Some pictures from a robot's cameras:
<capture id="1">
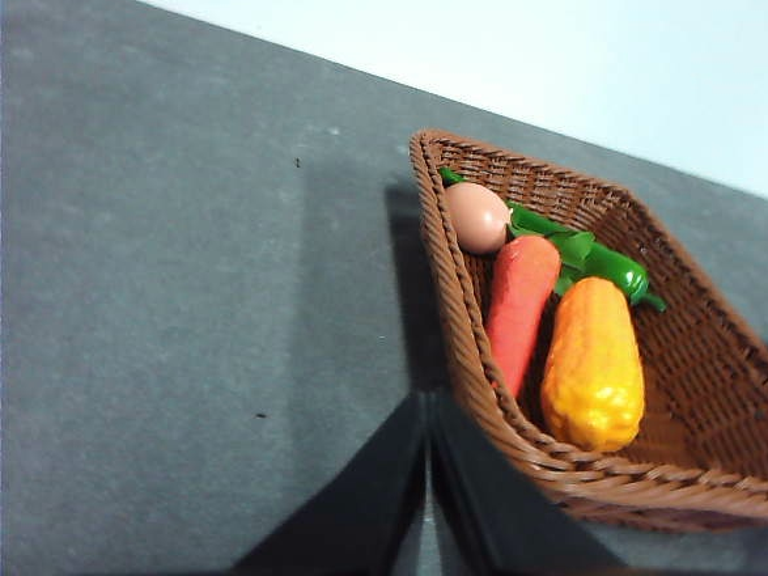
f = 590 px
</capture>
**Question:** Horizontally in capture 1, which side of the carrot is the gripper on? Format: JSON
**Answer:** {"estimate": "left"}

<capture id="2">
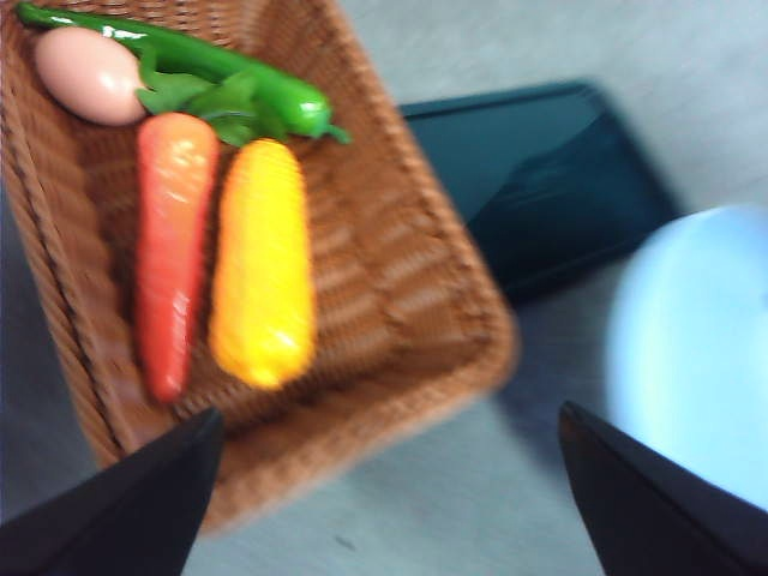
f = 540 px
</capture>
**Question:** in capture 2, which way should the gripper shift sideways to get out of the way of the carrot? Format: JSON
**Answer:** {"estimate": "right"}

